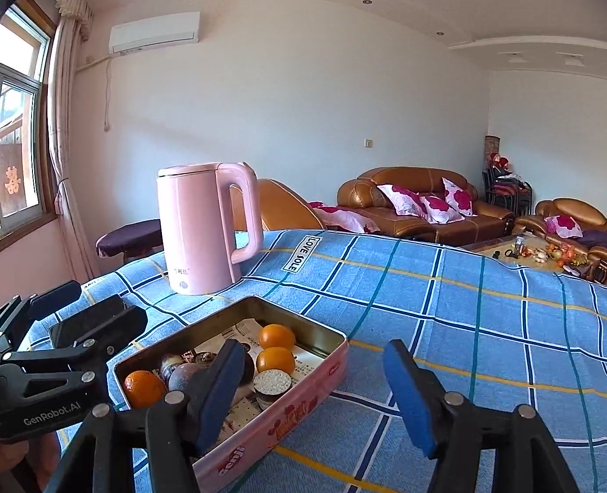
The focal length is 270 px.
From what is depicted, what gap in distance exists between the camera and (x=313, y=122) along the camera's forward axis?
2.389 metres

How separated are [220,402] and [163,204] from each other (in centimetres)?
40.0

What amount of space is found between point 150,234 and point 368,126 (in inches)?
90.85

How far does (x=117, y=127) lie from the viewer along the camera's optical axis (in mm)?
1703

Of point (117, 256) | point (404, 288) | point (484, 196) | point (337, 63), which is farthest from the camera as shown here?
point (484, 196)

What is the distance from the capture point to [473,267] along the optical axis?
36.9 cm

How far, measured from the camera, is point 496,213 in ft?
8.719

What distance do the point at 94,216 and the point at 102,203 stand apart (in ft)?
0.469

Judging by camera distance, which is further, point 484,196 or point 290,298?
point 484,196

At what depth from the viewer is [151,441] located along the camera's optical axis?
5.1 centimetres

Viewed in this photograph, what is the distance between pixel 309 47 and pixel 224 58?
83.0 cm

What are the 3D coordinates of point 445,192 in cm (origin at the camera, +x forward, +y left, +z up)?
(271.9, -159.9, 64.9)

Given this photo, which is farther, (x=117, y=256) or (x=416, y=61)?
(x=416, y=61)

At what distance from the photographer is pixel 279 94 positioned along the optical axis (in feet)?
7.169

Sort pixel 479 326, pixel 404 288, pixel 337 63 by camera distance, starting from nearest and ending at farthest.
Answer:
pixel 479 326, pixel 404 288, pixel 337 63

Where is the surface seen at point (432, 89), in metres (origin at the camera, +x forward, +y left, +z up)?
(2.803, -1.650, 2.109)

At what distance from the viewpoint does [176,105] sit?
1868 millimetres

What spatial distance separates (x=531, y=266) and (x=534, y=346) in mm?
1447

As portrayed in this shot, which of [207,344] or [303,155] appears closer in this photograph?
[207,344]

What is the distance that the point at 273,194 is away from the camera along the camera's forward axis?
1.312 meters

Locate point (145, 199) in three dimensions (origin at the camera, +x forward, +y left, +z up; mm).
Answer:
(1989, 1339, 430)

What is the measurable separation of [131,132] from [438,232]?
107.30 inches

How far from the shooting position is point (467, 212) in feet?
8.465
